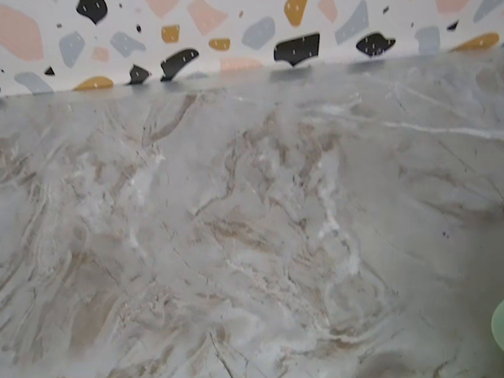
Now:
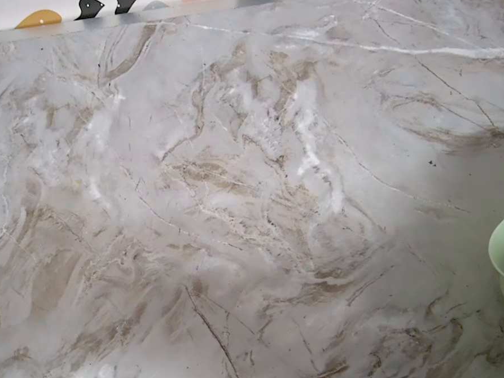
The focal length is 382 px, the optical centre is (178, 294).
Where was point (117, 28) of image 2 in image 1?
[161, 95]
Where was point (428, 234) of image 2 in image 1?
[438, 301]
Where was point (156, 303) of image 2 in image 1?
[182, 347]
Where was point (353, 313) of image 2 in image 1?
[364, 370]
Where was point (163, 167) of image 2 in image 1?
[196, 222]
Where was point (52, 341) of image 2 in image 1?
[87, 373]
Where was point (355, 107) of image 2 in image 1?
[374, 178]
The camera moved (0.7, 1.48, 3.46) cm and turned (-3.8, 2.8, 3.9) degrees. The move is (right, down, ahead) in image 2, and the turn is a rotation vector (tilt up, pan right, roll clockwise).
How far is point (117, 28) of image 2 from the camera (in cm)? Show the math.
In image 1: (161, 95)
Lens distortion: small, but non-square pixels can throw off triangulation
Depth ~ 40.5 cm
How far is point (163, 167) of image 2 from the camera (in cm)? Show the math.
In image 1: (196, 222)
Lens distortion: small, but non-square pixels can throw off triangulation
Depth ~ 35.1 cm
